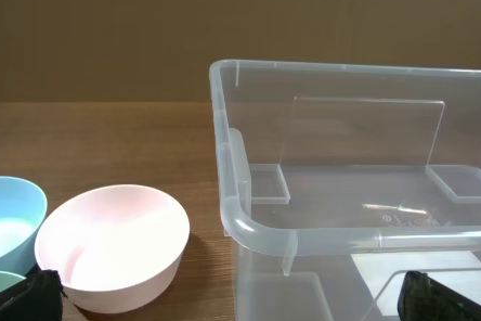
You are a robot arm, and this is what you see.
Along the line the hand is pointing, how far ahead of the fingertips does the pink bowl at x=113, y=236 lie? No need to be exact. Still 20cm.
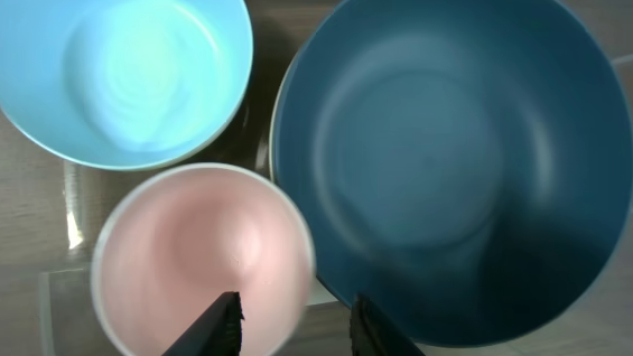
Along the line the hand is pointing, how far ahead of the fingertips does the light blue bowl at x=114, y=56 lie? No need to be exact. Still 14cm.
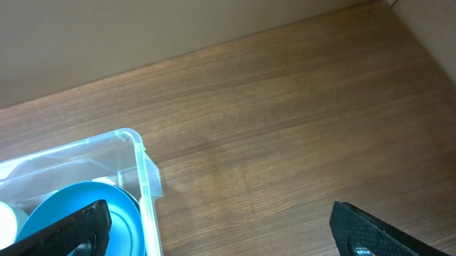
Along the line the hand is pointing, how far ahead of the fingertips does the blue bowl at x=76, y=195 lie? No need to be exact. Still 22cm.
